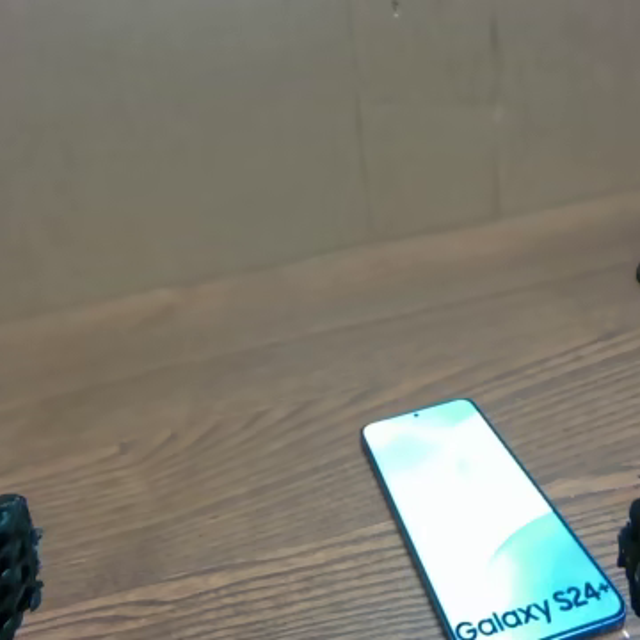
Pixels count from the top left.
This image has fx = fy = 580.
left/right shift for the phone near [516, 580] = Right by 9.0 cm
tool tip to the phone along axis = 10.7 cm
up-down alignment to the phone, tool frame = Down by 14.2 cm
